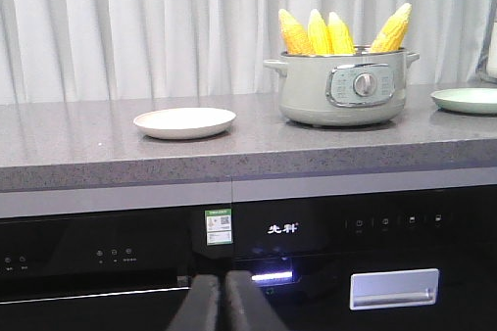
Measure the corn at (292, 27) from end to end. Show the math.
True size ≈ 8.1 cm
Edges: (287, 12), (301, 53)
Apparent size = √((301 - 287)² + (53 - 12)²) = 43 px
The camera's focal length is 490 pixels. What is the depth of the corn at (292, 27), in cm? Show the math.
Distance = focal length × true size / apparent size = 490 × 8.1 / 43 = 92.3 cm
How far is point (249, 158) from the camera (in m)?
0.784
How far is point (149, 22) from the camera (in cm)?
132.5
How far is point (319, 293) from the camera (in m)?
0.889
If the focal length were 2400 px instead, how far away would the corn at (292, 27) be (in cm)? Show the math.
Distance = focal length × true size / apparent size = 2400 × 8.1 / 43 = 452.1 cm
